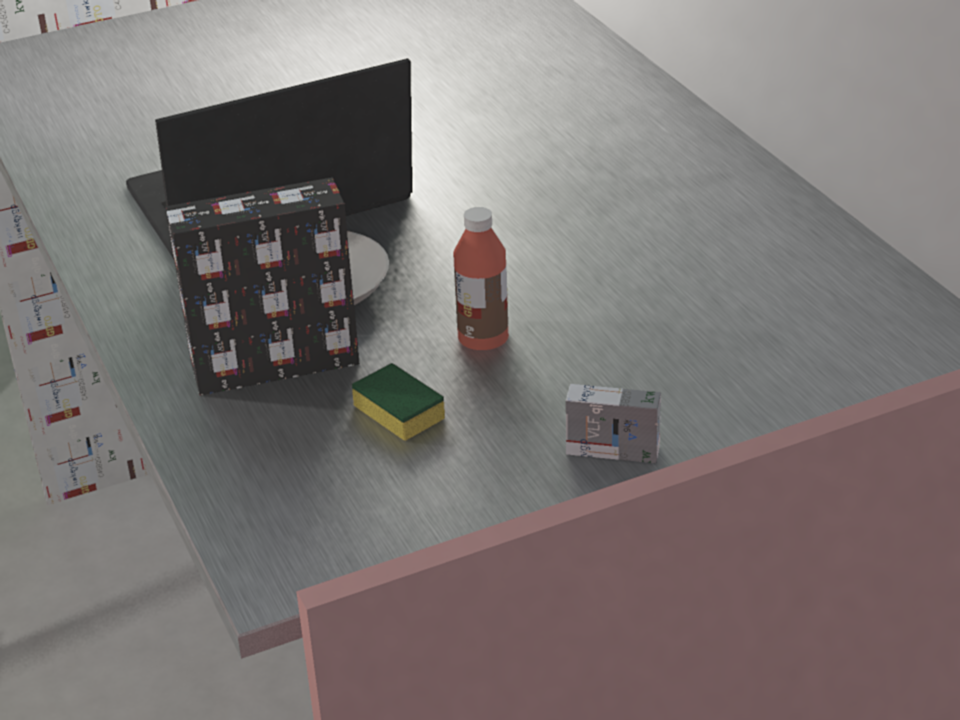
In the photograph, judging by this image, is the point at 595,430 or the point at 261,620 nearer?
the point at 261,620

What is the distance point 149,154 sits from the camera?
2.273m

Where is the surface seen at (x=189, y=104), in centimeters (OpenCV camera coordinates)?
(-40.3, -35.4, 238.7)

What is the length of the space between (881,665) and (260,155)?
0.942 m

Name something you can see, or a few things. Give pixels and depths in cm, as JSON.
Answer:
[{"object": "laptop", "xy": [289, 144], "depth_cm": 201.6}, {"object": "sponge", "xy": [398, 401], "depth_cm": 175.9}]

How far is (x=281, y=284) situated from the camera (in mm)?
1780

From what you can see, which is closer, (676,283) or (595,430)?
(595,430)

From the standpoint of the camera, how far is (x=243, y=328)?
1797 millimetres

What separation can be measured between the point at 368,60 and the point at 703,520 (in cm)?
135.7

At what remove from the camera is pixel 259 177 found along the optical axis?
2026mm

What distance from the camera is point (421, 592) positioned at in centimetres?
119.6

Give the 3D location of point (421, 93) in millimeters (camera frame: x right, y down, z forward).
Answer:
(-81, -370, 2388)

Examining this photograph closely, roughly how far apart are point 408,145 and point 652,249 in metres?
0.325

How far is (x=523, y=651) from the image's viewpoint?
127.4cm

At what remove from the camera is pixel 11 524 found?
9.886 feet

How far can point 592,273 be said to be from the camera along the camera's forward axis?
1.996 m

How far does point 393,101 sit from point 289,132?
133 mm
